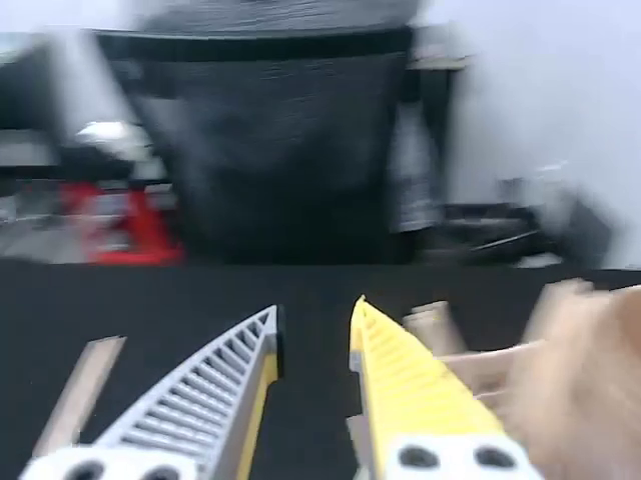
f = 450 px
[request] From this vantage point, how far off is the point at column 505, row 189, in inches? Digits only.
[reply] 61.4
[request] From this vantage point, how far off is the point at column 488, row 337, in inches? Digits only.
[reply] 17.1
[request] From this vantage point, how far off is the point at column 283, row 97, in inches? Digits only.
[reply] 25.5
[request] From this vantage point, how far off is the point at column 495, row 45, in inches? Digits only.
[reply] 53.5
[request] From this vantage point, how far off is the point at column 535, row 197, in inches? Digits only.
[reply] 56.3
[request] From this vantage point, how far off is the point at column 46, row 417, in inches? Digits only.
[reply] 14.8
